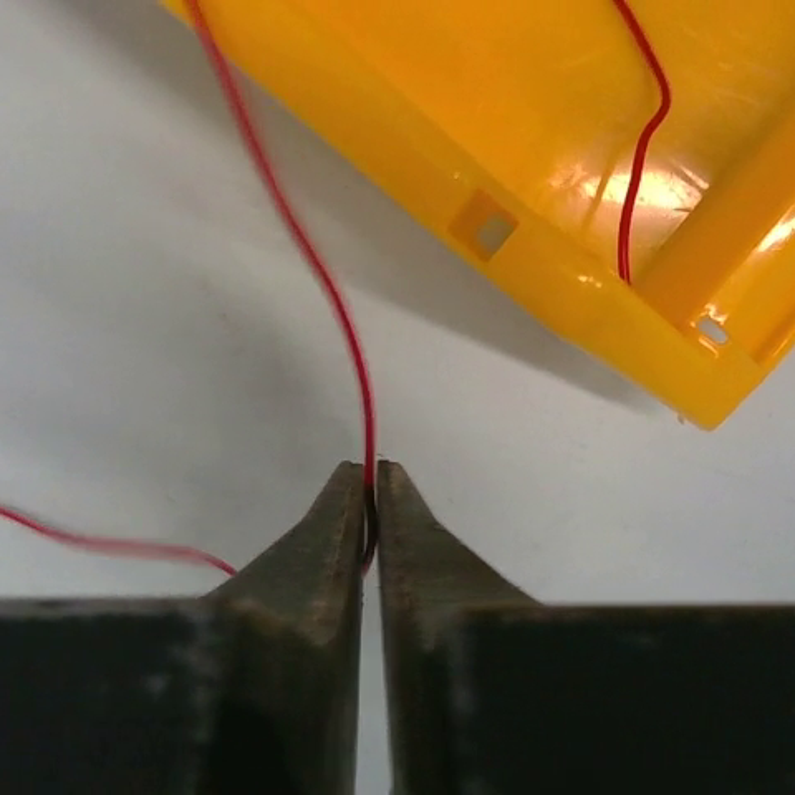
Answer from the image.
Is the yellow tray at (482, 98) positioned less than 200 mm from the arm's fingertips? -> yes
